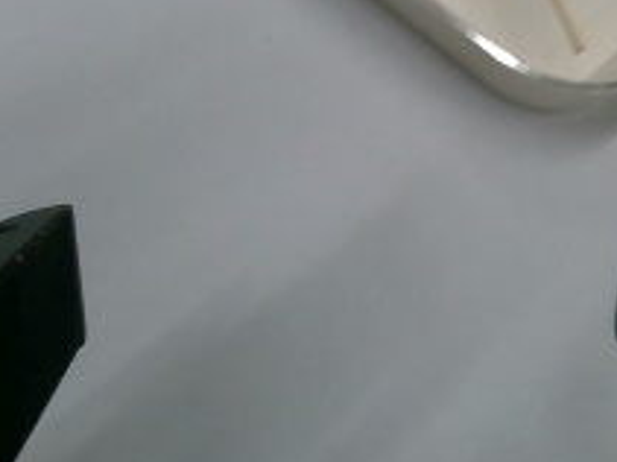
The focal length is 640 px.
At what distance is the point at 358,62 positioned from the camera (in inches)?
6.97

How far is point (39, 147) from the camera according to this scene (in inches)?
5.98

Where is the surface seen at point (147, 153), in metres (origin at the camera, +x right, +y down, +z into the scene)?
(-0.040, -0.019, 0.155)

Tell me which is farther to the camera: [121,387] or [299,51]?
[299,51]

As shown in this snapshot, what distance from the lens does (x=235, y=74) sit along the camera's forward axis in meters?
0.169

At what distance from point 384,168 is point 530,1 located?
0.080m

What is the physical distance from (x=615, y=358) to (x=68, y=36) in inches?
6.26

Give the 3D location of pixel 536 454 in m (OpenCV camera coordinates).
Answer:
(0.047, 0.046, 0.135)

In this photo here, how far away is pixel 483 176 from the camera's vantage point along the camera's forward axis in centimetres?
16.5

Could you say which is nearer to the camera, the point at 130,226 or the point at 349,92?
the point at 130,226

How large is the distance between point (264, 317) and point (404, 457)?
0.133 feet

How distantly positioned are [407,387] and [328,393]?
0.056 feet

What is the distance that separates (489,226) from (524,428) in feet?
0.156

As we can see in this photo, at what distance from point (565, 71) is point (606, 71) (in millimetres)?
13

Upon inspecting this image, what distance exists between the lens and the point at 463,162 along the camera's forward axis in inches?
6.54

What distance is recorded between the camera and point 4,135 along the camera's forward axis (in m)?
0.152

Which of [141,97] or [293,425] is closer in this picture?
[293,425]

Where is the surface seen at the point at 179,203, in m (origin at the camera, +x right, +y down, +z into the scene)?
(-0.031, -0.007, 0.150)

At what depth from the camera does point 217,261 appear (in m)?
0.145

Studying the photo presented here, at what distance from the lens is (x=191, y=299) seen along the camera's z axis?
140 millimetres

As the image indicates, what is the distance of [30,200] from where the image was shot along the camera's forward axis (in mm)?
146
